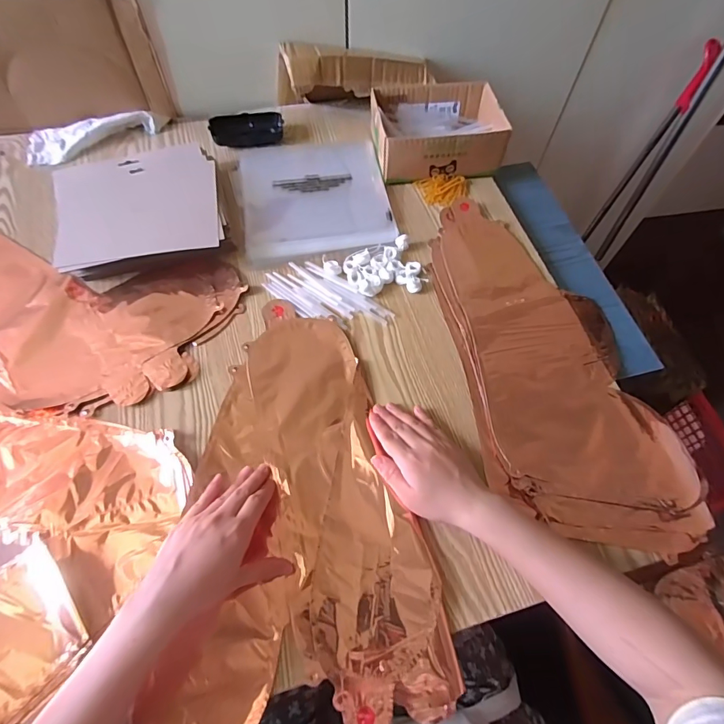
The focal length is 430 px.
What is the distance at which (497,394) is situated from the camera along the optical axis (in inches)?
19.08

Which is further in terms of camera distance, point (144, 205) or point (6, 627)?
point (144, 205)

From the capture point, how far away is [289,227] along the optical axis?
603 mm

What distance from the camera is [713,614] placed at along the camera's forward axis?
66.7 cm

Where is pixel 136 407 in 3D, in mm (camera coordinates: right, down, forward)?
(-248, 51, 473)

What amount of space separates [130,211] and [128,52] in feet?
0.878

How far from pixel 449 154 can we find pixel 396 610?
0.585 metres

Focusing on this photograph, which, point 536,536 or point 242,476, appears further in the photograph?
point 242,476

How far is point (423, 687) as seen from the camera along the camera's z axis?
34.7 centimetres

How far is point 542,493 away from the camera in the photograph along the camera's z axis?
16.80 inches

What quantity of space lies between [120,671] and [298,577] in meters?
0.147

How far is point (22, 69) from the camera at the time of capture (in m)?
0.629

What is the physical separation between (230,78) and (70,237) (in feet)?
1.183

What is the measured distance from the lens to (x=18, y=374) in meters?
0.488

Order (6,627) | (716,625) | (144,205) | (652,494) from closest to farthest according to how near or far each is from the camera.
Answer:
(6,627) < (652,494) < (144,205) < (716,625)

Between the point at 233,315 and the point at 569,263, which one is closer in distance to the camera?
the point at 233,315

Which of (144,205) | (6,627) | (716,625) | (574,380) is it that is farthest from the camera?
(716,625)

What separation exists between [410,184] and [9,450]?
607 mm

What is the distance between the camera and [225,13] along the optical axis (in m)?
0.627

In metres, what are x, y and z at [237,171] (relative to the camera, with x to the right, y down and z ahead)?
(-0.185, -0.282, 0.653)

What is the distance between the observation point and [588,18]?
0.765 m

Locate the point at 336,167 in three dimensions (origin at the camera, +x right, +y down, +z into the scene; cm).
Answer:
(-3.8, -29.4, 66.3)

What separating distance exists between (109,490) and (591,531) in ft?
1.586
